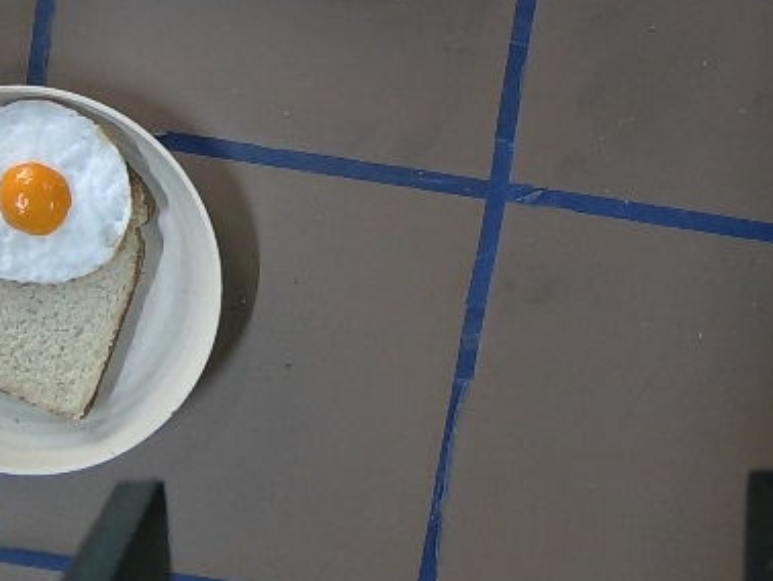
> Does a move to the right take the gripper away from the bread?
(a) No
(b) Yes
b
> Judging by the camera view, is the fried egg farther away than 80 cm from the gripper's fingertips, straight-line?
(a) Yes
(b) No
b
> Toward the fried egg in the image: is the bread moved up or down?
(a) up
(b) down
a
